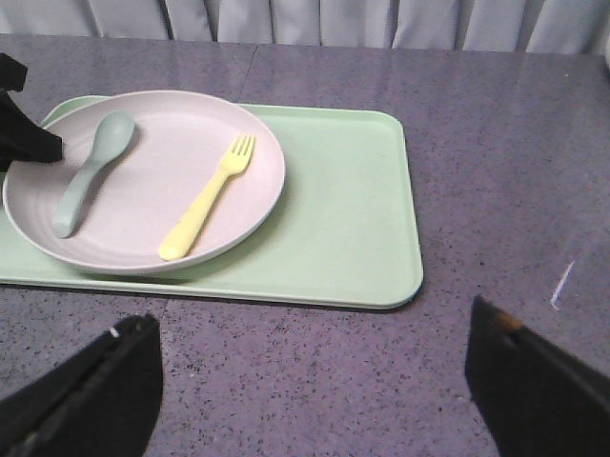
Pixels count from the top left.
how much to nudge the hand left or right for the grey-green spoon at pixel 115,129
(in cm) left: 19 centimetres
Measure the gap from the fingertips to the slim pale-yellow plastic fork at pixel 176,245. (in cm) around 27 centimetres
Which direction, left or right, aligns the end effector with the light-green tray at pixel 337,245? right
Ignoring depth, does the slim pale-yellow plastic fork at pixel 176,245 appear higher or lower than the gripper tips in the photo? higher
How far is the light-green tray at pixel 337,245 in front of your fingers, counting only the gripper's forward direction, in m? around 0.25 metres
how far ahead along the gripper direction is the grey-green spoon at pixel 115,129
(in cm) around 37 centimetres
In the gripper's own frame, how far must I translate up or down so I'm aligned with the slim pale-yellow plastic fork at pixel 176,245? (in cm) down: 8 centimetres
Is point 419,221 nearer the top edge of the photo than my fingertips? yes
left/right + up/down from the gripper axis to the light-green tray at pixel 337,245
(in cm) right: 2 centimetres / down: 8 centimetres
